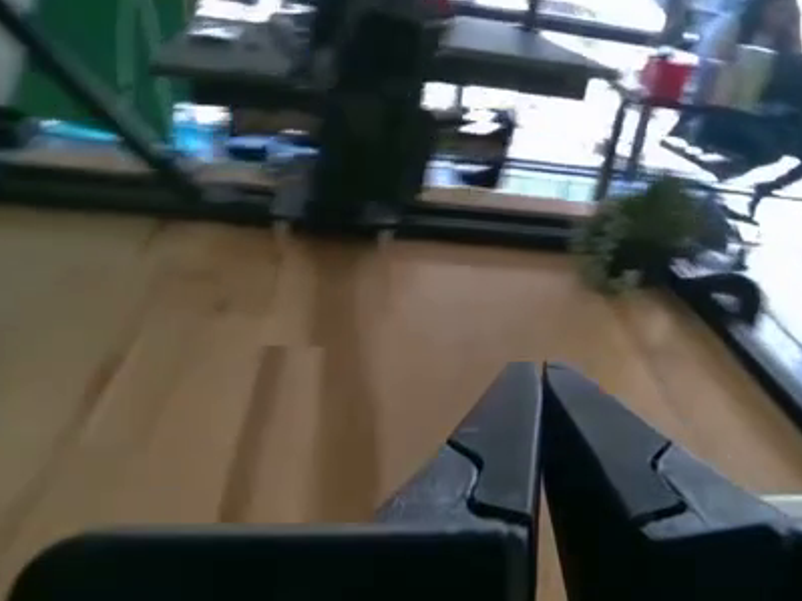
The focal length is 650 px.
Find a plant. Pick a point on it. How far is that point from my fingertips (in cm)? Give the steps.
Where the fingertips would meet: pixel (545, 386), depth ≈ 10.9 cm
Plant: pixel (642, 230), depth ≈ 66.3 cm
Forward = object depth - fingertip depth = 66.3 - 10.9 = 55.4 cm
Right of the fingertips ≈ 15.2 cm
Down from the fingertips ≈ -6.5 cm
Total distance = √(forward² + right² + down²) = √(55.4² + 15.2² + (-6.5)²) = 57.8 cm
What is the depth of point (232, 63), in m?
1.064
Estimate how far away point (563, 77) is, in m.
1.137
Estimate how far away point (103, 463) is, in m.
0.365
